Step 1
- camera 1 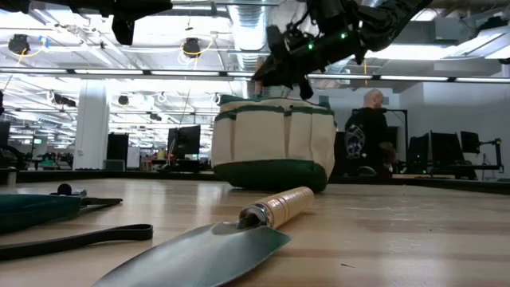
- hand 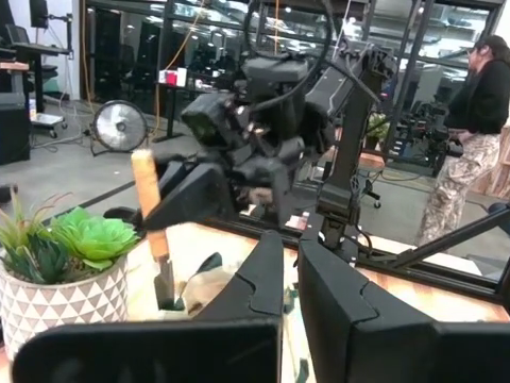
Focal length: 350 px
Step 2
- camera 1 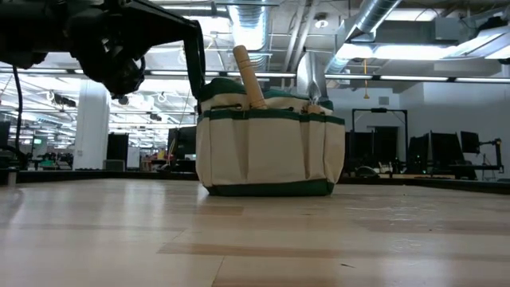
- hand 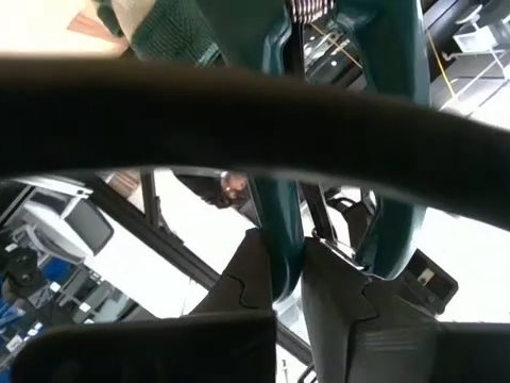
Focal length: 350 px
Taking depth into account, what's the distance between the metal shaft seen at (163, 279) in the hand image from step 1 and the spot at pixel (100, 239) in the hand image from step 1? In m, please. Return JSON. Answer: {"result_m": 0.1}
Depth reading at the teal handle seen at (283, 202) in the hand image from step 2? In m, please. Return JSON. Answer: {"result_m": 0.1}
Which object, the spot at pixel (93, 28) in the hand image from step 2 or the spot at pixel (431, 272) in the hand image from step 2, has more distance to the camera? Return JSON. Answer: {"result": "spot at pixel (93, 28) in the hand image from step 2"}
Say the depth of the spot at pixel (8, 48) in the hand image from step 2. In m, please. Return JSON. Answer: {"result_m": 0.3}
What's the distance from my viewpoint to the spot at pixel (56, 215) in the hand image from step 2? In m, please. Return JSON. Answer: {"result_m": 2.3}
